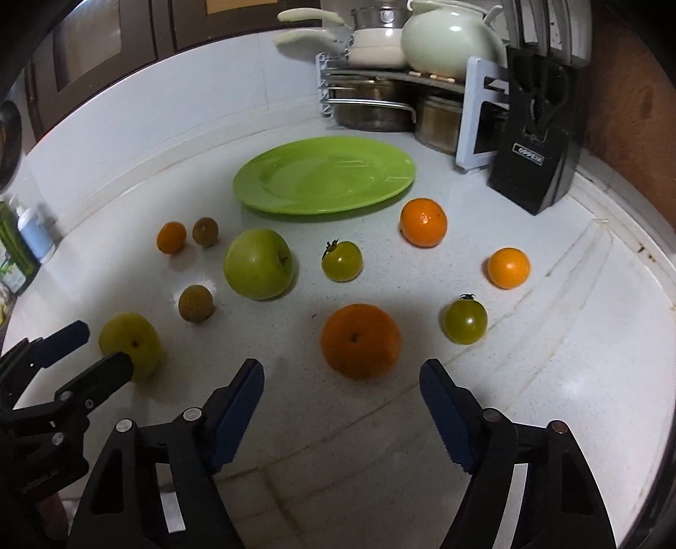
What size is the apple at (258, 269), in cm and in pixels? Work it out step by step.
Physical span ≈ 4.7 cm
Edge pixels: (258, 229), (258, 300)
Span in pixels = 300 - 229 = 71 px
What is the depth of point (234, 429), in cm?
7.4
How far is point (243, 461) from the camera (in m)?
0.113
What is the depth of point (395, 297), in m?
0.181
